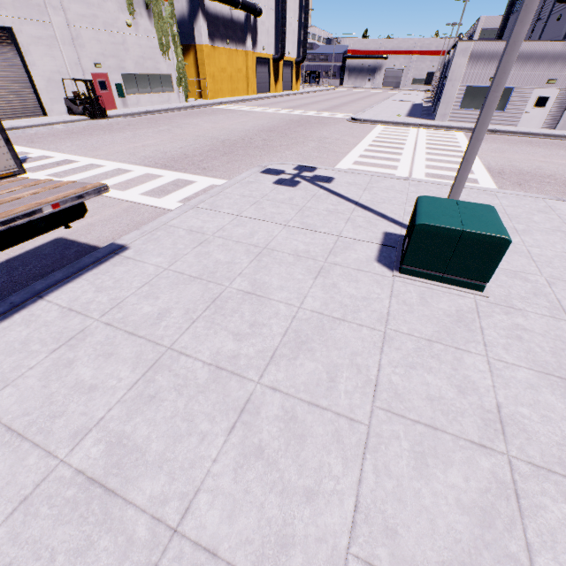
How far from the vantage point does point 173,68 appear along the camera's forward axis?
27.3 meters

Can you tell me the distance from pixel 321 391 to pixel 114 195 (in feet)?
27.8

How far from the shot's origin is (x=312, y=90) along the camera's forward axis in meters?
56.4

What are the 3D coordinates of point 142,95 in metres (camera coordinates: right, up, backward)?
(-12.36, 16.49, -24.95)

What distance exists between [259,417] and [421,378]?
1923 millimetres

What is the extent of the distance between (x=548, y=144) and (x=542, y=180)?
9820mm

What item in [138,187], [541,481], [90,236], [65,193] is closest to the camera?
[541,481]

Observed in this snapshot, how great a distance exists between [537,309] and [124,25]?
103ft

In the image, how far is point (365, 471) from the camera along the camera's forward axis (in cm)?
251

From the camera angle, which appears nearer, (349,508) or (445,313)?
(349,508)

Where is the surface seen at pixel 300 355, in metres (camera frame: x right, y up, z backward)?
(0.22, -0.91, -3.55)

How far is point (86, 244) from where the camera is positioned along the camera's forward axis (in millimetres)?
6133

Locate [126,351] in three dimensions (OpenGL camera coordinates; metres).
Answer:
(-1.96, -0.85, -3.53)

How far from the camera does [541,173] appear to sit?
38.5ft

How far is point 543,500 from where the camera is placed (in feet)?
7.80

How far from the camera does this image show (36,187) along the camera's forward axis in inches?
169

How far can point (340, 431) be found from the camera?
281cm

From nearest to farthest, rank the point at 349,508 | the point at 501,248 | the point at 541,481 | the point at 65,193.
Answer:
the point at 349,508 → the point at 541,481 → the point at 65,193 → the point at 501,248

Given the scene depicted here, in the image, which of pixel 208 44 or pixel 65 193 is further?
pixel 208 44

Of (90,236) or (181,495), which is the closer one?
(181,495)

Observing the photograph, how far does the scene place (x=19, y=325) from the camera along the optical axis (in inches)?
151

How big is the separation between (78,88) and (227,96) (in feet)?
69.7

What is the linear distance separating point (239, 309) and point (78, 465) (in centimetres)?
240
